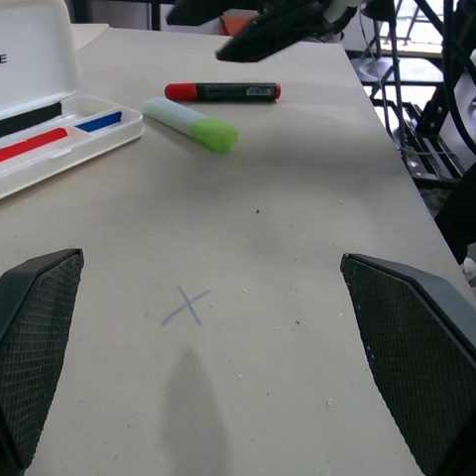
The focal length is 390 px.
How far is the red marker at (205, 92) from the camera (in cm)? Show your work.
Physical size ≈ 12.8 cm
Edges: (165, 92), (280, 92)
Apparent size = 280 - 165 = 115 px
Distance = focal length * physical size / apparent size = 390 * 12.8 / 115 = 43.4 cm
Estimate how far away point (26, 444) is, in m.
0.068
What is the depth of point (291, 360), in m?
0.173
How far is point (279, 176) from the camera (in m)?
0.299
